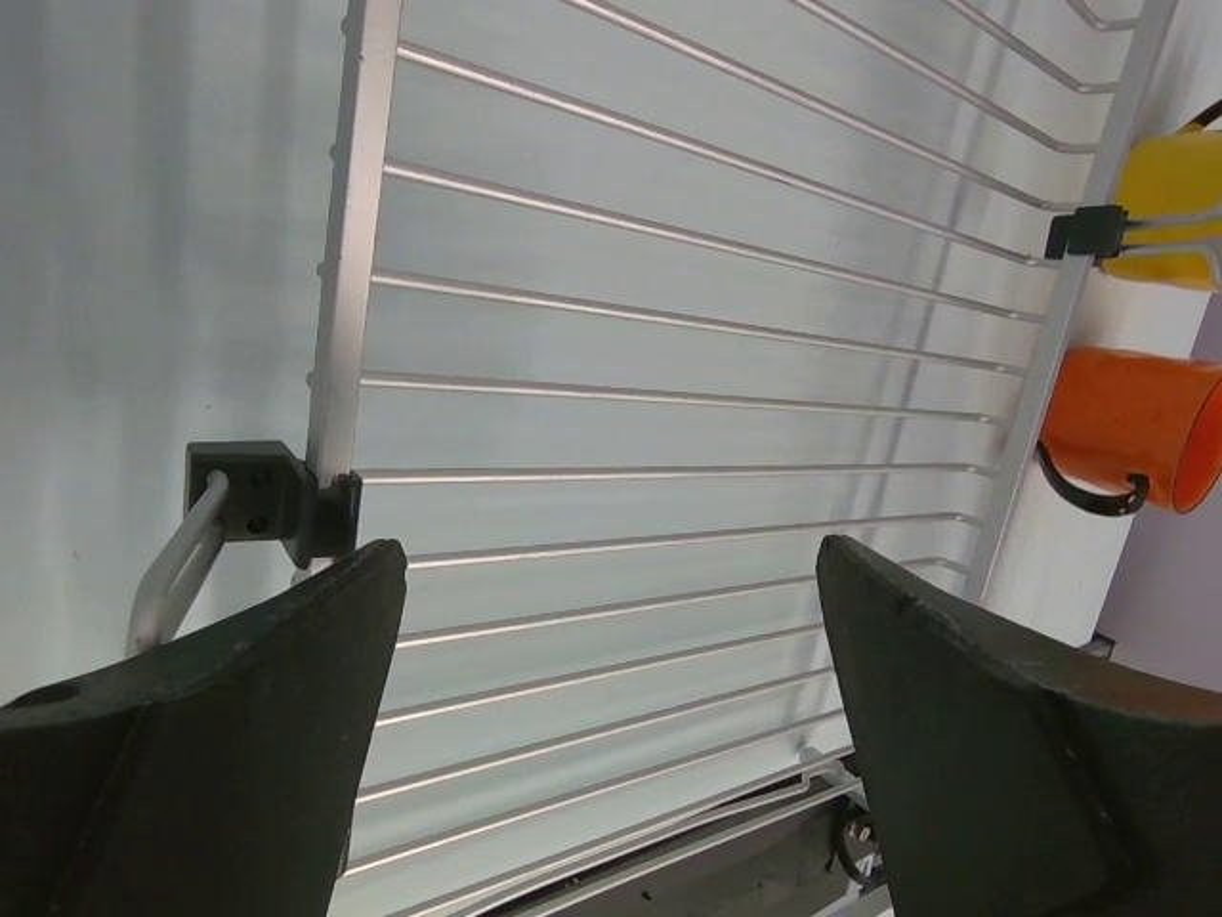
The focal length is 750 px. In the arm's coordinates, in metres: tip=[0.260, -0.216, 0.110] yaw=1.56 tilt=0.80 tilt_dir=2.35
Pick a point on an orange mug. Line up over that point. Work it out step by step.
Orange mug: at (1135, 419)
Where the gripper would land: (414, 430)
Gap right in the image ≈ 0.394 m
Gap up in the image ≈ -0.054 m
Image right, in the arm's axes = (cos(yaw), sin(yaw)) = (cos(1.56), sin(1.56)) = (0.011, 1.000)
Image up, in the arm's axes = (-sin(yaw), cos(yaw)) = (-1.000, 0.011)
Move = gap right * image right + gap up * image up = 0.394 * (0.011, 1.000) + (-0.054) * (-1.000, 0.011) = (0.058, 0.393) m
Goal = tip + move = (0.260, -0.216) + (0.058, 0.393) = (0.318, 0.177) m
Distance to move = sqrt(0.058^2 + 0.393^2) = 0.397 m
Already lined up (within 0.02 m)? 0.397 >= 0.02, so no
